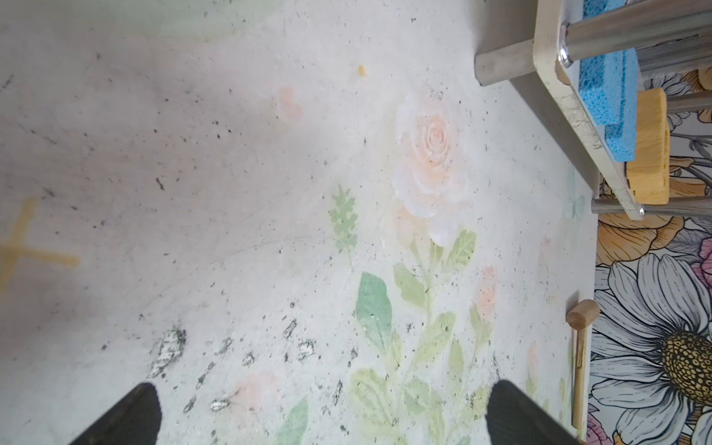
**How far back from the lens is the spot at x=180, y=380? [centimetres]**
13.0

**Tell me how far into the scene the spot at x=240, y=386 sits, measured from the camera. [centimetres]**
15.0

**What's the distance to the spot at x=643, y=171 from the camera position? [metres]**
0.447

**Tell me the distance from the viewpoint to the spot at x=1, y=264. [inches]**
3.6

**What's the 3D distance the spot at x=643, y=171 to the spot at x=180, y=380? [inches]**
21.2

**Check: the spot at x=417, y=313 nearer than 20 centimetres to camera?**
No

